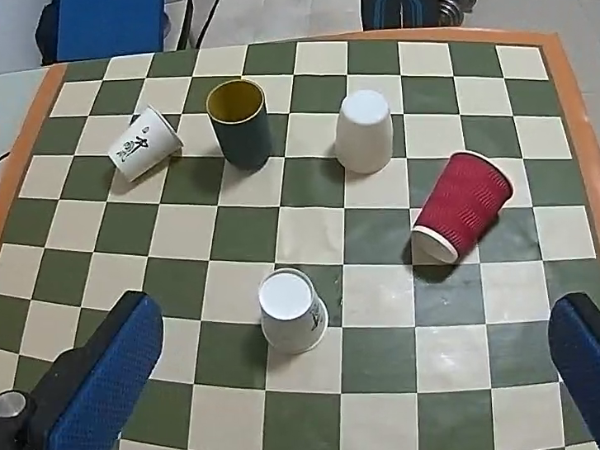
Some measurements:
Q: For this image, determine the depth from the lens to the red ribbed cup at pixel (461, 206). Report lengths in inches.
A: 21.0 inches
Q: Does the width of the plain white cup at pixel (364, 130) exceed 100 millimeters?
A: Nope
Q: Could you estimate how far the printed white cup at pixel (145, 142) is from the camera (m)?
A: 0.593 meters
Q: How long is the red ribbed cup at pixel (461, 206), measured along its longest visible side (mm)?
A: 126 millimeters
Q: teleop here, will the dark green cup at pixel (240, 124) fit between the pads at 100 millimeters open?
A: Yep
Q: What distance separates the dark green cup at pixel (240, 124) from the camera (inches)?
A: 22.1 inches
